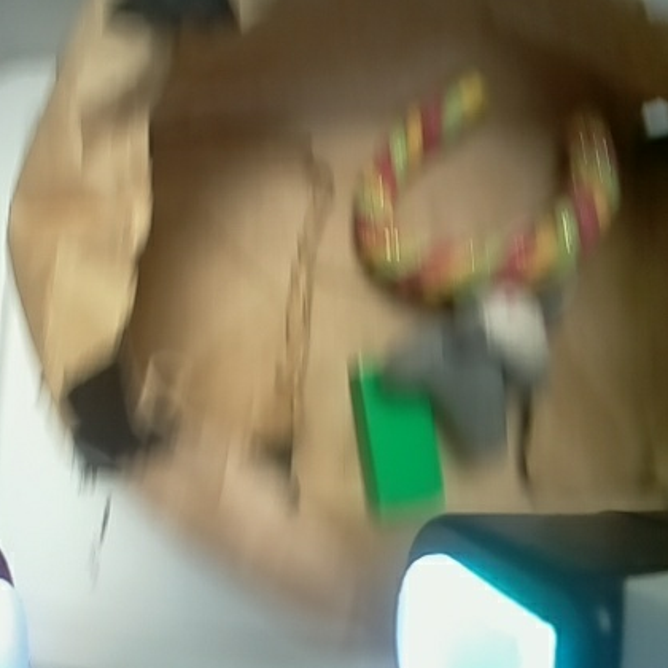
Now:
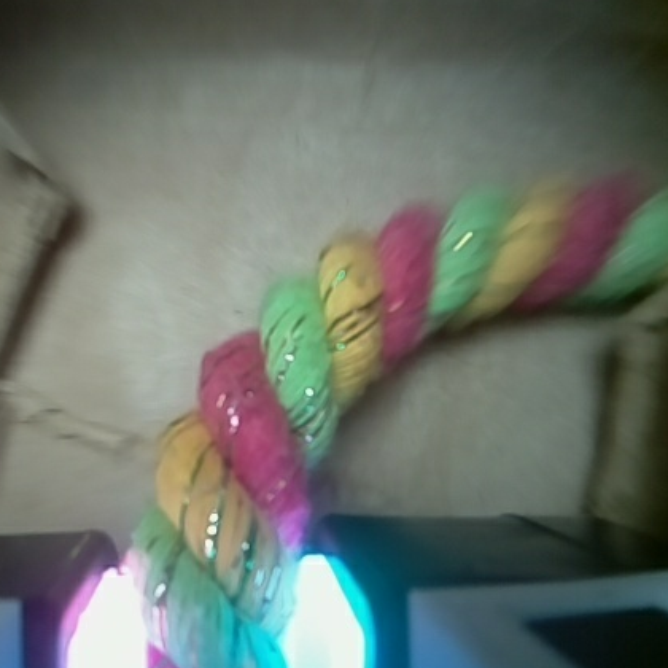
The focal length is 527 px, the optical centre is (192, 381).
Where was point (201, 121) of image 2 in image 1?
[373, 153]
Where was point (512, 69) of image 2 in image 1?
[491, 128]
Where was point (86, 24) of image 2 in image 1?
[319, 112]
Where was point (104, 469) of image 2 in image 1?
[355, 294]
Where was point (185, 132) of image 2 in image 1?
[367, 158]
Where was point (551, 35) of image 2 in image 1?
[504, 114]
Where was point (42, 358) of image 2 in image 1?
[321, 254]
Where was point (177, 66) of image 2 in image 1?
[360, 130]
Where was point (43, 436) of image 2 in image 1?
[327, 285]
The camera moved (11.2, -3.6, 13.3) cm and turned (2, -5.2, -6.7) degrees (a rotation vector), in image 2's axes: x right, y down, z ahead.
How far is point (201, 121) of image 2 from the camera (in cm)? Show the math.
In image 1: (373, 153)
Lens distortion: small
With the camera's turn undone = (373, 153) rotated by (-2, 5.2, 6.7) degrees = (451, 192)
Parallax in x = 451 − 201 = 250 px
Pixels from centre = 451 − 192 = 259 px
Depth = (focal length × move right − pixels from centre × move ahead) ÷ parallax = (527 × 11.2 − 259 × 13.3) ÷ 250 = (5902.4 − 3444.7) ÷ 250 = 2457.7 ÷ 250 = 9.8 cm
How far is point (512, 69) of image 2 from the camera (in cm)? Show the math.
In image 1: (491, 128)
Lens distortion: too large to triangulate
Estimated depth ≈ 8.2 cm
